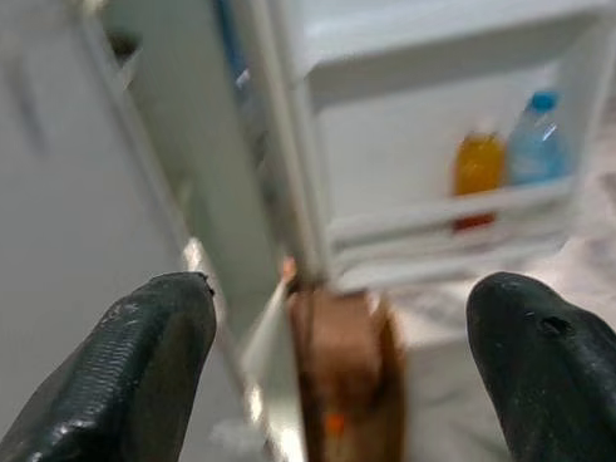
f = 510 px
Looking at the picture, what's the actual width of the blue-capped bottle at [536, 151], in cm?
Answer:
I'd say 5.9 cm.
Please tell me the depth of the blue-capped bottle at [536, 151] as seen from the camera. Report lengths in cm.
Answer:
About 59.8 cm.
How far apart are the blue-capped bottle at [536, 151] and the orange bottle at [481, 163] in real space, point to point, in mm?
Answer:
I'd say 63 mm.
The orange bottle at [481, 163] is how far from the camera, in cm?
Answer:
I'd say 61.2 cm.
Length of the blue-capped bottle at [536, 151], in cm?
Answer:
About 9.5 cm, I think.
